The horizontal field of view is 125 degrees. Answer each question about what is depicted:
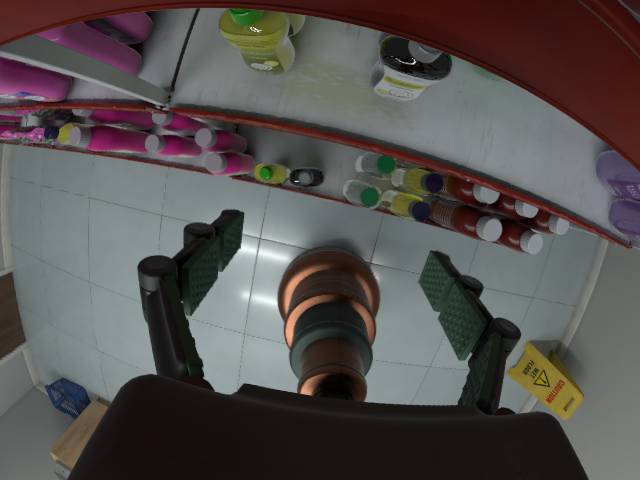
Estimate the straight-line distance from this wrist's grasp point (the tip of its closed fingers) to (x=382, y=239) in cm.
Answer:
139.6

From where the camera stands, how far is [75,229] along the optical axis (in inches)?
60.49

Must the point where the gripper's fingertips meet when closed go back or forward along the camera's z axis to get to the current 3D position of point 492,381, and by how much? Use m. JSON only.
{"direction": "back", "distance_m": 0.094}

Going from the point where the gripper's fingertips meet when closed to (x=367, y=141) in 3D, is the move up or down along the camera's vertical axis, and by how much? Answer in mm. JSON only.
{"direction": "up", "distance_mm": 131}

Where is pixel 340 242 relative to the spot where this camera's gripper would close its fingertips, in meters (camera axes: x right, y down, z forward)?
(0.098, 0.004, 1.366)

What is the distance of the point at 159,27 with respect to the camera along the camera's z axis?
30.8cm

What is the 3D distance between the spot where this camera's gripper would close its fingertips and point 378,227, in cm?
138.1

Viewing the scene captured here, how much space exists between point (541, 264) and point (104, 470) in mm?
2140

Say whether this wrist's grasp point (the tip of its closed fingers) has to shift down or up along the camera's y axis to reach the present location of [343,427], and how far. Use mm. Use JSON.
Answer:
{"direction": "down", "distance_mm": 21}

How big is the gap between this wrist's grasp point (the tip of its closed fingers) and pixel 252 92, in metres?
0.274

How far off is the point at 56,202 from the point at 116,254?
68.9 cm

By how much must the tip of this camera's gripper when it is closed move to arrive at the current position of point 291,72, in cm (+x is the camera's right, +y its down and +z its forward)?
(-4.5, -22.0, 15.9)

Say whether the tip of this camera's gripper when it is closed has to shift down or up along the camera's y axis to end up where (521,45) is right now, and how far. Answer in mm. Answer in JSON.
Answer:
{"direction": "up", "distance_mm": 59}

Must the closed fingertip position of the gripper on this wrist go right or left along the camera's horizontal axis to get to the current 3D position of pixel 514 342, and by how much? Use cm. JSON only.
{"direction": "right", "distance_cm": 7.2}

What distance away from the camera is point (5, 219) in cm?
147.1

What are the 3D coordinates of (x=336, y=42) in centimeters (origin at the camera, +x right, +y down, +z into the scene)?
(2.1, -25.4, 31.9)

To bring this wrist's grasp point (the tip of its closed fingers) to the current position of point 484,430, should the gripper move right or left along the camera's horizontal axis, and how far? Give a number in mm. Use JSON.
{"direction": "right", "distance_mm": 21}

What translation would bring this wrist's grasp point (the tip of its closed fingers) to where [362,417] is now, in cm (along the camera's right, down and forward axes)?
(-0.2, 2.2, -12.5)

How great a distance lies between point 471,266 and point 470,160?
1.412 metres

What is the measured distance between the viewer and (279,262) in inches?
61.58
